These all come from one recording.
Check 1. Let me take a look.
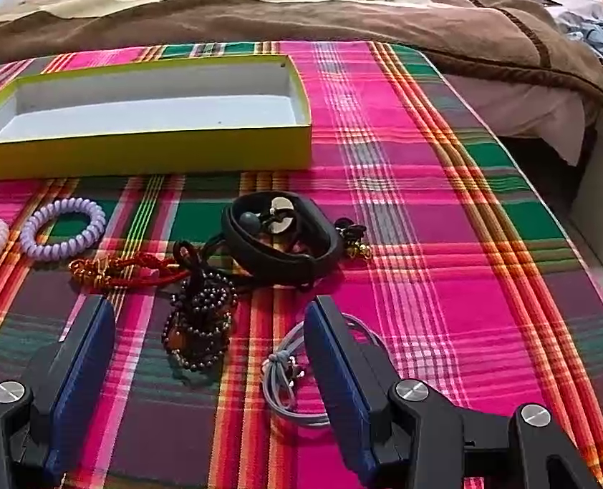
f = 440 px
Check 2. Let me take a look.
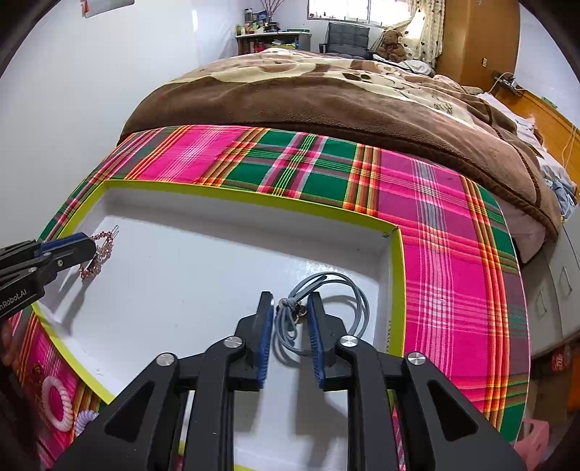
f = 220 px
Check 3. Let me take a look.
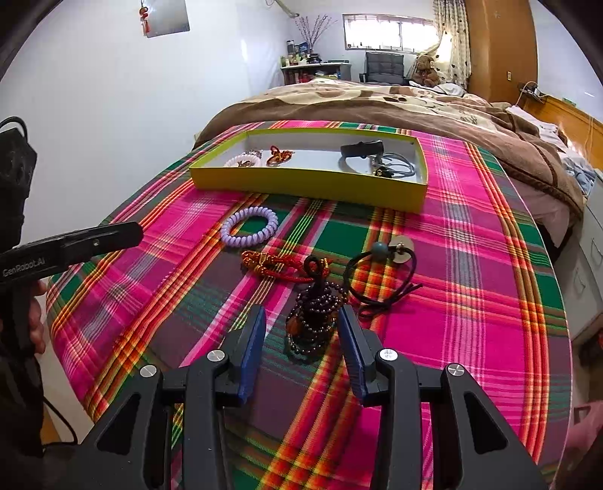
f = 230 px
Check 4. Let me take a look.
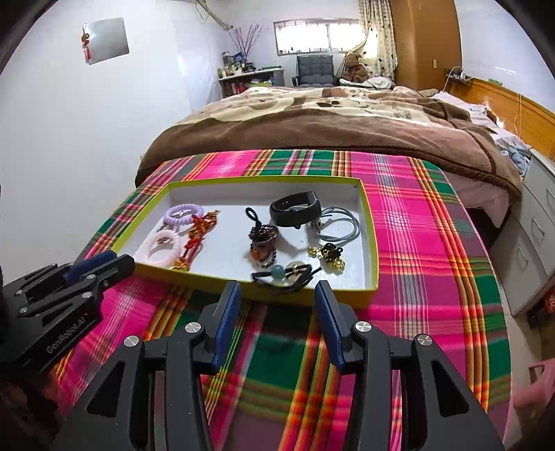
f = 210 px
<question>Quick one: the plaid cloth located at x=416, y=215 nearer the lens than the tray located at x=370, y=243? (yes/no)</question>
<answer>no</answer>
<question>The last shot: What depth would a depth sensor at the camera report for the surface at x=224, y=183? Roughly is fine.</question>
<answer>about 280 mm</answer>
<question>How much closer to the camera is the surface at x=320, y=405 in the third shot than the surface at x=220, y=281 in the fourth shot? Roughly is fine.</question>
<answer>60 mm</answer>
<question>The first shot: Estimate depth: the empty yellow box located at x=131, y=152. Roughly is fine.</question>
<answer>about 266 mm</answer>
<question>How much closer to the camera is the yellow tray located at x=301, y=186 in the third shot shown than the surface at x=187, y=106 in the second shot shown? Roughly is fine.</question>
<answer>303 mm</answer>
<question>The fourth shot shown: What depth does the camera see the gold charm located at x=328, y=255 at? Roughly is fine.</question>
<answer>about 192 mm</answer>
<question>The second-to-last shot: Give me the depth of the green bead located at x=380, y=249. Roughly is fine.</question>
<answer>about 160 mm</answer>
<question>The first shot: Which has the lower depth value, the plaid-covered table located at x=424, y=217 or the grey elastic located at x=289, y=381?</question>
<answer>the grey elastic</answer>
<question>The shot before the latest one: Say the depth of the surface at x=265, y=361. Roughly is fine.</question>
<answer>about 123 mm</answer>
